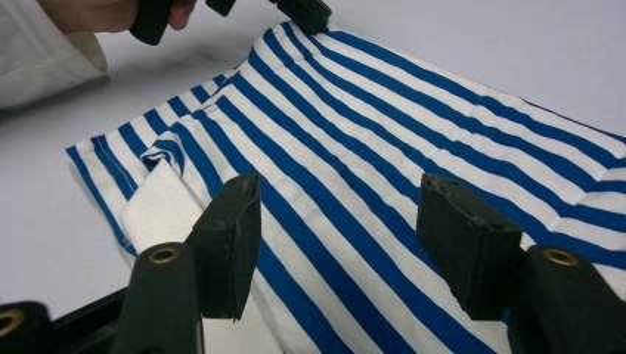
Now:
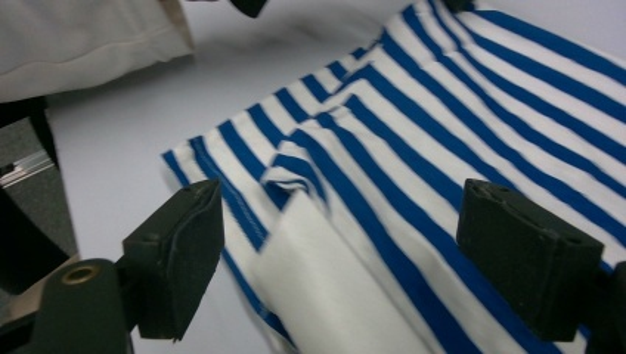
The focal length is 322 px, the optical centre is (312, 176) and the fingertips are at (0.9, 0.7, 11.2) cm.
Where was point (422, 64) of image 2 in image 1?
[275, 70]
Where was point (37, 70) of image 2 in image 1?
out of view
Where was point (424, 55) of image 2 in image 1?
[277, 63]
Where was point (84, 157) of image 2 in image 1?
[4, 161]
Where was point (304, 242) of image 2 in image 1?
[158, 190]
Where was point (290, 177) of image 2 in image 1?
[157, 151]
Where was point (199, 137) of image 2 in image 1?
[101, 136]
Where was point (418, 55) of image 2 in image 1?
[273, 64]
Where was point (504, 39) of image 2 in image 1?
[343, 50]
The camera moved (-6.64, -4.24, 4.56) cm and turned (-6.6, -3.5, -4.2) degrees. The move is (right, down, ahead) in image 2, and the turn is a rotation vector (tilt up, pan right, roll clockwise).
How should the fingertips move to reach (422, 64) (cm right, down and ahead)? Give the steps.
Same point in image 1: (275, 70)
Lens distortion: small
With the camera's turn undone = (275, 70) rotated by (6.6, 3.5, 4.2) degrees = (303, 26)
Disparity in x = 303 - 422 = -119 px
Pixels from centre = 303 - 312 = -9 px
Depth = (focal length × move right - pixels from centre × move ahead) / disparity = (322 × (-6.64) - (-9) × 4.56) / (-119) = (-2138.08 - (-41.04)) / (-119) = -2097.04 / (-119) = 17.6 cm
Right of the camera = (x - centre x) × depth / focal length = (422 - 312) × 17.6 / 322 = 6.0 cm
Down from the camera = (y - centre y) × depth / focal length = (64 - 176) × 17.6 / 322 = -6.1 cm
Offset = (right, down, depth) - fingertips = (6.0, -6.1, 17.6) - (0.9, 0.7, 11.2) = (5.1, -6.8, 6.4) cm
Would closing now pinch that exact spot? no
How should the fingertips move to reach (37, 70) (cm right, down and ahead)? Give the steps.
Same point in image 1: out of view, so can't triangulate
Estimated depth ≈ 16.5 cm
Right of the camera = (x - centre x) × depth / focal length = (37 - 312) × 16.5 / 322 = -14.1 cm
Down from the camera = (y - centre y) × depth / focal length = (70 - 176) × 16.5 / 322 = -5.4 cm
Offset = (right, down, depth) - fingertips = (-14.1, -5.4, 16.5) - (0.9, 0.7, 11.2) = (-15.0, -6.1, 5.3) cm
Would closing now pinch that exact spot? no
